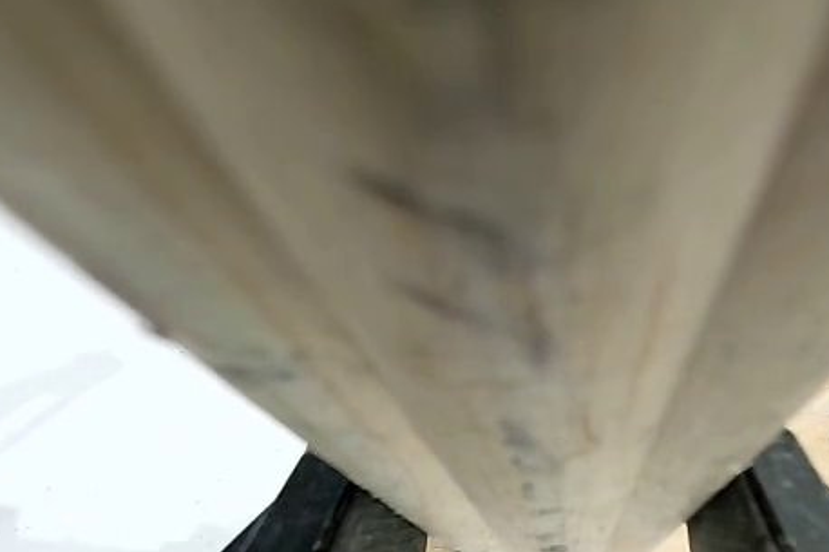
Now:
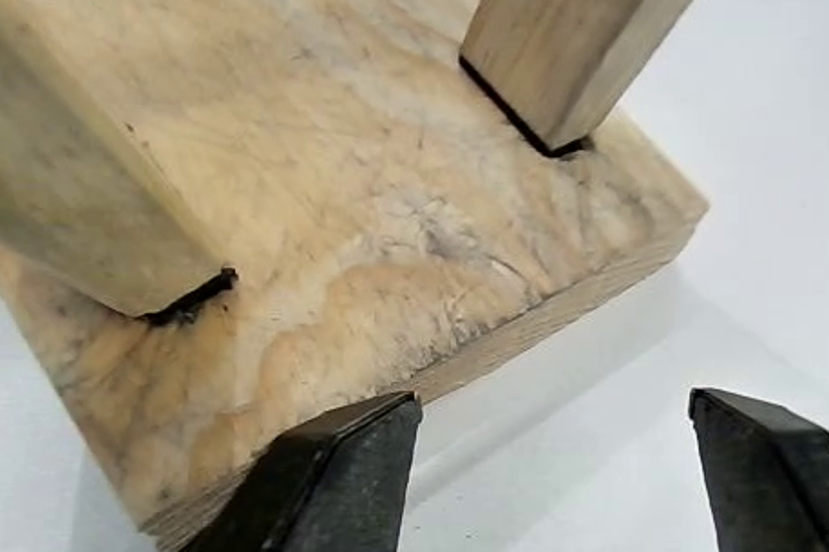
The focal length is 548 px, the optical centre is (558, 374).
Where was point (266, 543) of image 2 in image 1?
on the gripper
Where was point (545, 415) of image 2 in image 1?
out of view
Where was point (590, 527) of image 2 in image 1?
out of view
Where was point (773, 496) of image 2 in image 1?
on the gripper
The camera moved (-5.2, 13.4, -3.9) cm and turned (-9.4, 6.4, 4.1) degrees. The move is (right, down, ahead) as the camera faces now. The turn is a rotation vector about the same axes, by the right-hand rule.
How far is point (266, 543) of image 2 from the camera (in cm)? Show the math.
In image 1: it moves with the camera, so can't triangulate
Estimated depth ≈ 5.7 cm
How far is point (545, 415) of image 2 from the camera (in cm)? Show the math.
In image 1: out of view, so can't triangulate
Estimated depth ≈ 13.8 cm
